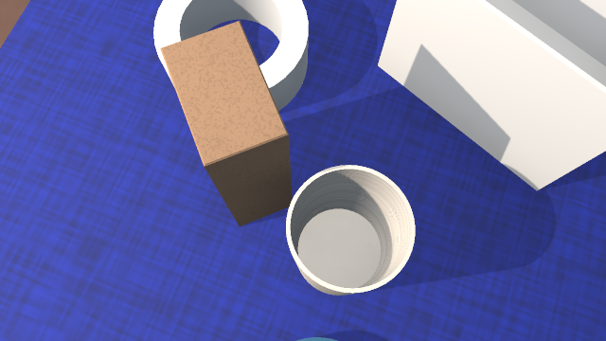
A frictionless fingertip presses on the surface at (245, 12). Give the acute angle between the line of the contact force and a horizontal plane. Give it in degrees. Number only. 0
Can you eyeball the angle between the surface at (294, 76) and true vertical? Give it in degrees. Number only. 0
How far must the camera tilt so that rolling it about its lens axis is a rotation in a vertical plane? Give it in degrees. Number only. 73
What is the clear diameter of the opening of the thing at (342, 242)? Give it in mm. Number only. 68
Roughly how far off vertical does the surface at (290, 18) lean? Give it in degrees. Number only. 90
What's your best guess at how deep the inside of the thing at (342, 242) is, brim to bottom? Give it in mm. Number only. 88
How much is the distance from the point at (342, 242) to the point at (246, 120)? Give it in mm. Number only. 161
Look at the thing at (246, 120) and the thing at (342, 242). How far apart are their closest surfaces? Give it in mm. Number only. 11
